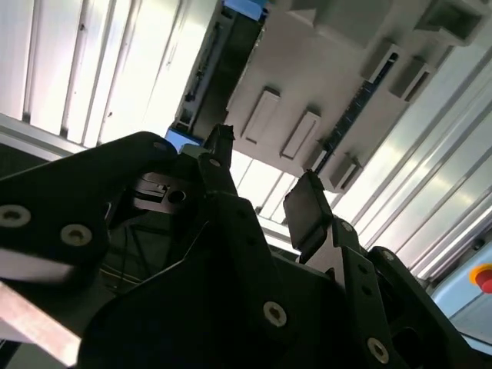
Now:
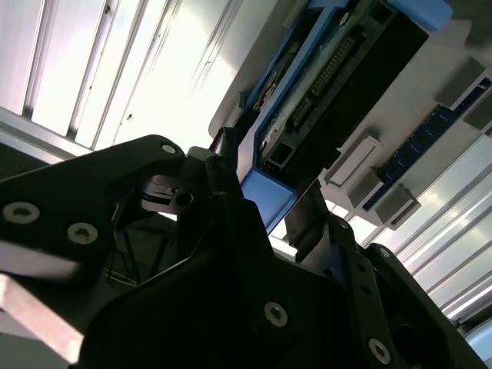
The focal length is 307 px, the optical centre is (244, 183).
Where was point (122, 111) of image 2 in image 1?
[103, 110]
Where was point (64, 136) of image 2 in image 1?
[57, 135]
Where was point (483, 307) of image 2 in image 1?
[448, 264]
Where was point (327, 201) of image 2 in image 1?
[286, 174]
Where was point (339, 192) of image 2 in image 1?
[293, 164]
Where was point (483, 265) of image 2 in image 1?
[439, 224]
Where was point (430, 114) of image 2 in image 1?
[360, 88]
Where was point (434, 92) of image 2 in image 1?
[360, 70]
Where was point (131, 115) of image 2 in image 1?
[111, 113]
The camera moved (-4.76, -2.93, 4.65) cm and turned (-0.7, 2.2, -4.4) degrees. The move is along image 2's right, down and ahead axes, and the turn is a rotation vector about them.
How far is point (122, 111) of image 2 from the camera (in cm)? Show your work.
Same point in image 1: (103, 110)
Lens distortion: small
Without the rotation = (103, 110) rotated by (0.7, -2.2, 4.4) degrees = (94, 93)
Parallax in x = 94 − 122 = -28 px
Pixels from centre = 94 − 244 = -150 px
Depth = (focal length × move right − pixels from centre × move ahead) / parallax = (307 × (-4.76) − (-150) × 4.65) / (-28) = (-1461.32 − (-697.5)) / (-28) = -763.82 / (-28) = 27.3 cm
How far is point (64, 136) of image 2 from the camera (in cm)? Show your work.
Same point in image 1: (57, 135)
Lens distortion: small
Without the rotation = (57, 135) rotated by (0.7, -2.2, 4.4) degrees = (45, 115)
Parallax in y = 115 − 136 = -21 px
Pixels from centre = 115 − 183 = -68 px
Depth = (focal length × move down − pixels from centre × move ahead) / parallax = (307 × (-2.93) − (-68) × 4.65) / (-21) = (-899.51 − (-316.2)) / (-21) = -583.31 / (-21) = 27.8 cm
